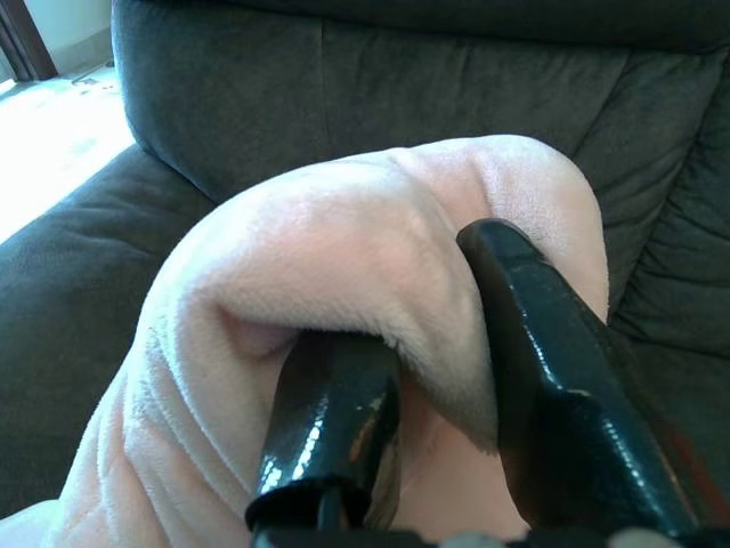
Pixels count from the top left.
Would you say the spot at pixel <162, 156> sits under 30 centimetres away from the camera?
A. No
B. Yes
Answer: A
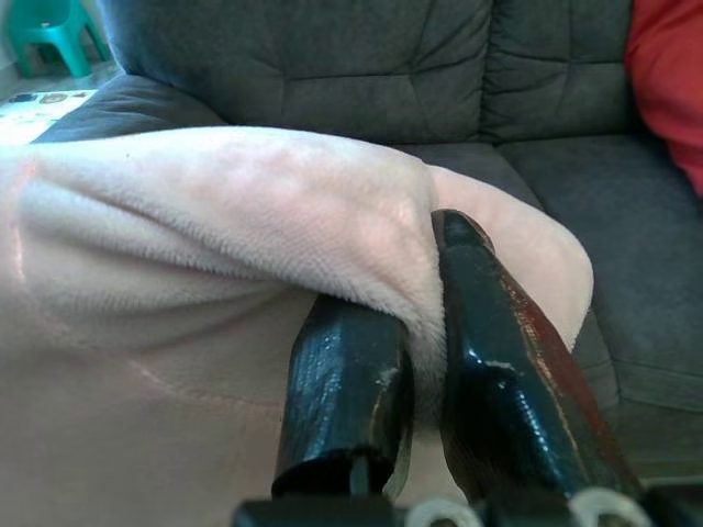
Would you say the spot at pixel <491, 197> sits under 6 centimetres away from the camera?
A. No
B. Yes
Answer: A
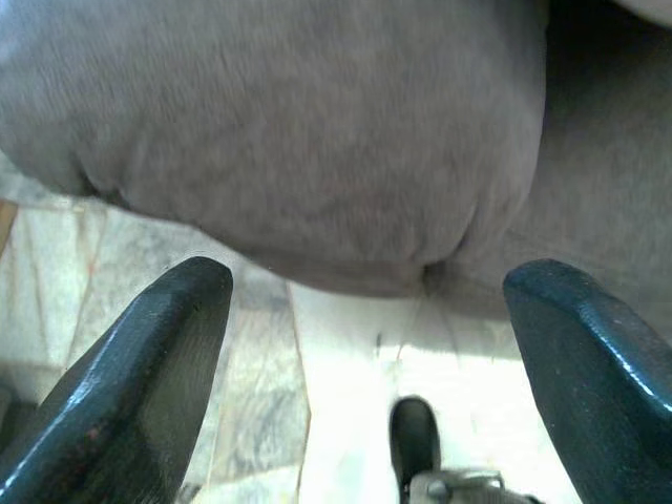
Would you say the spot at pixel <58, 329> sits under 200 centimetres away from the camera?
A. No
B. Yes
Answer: B
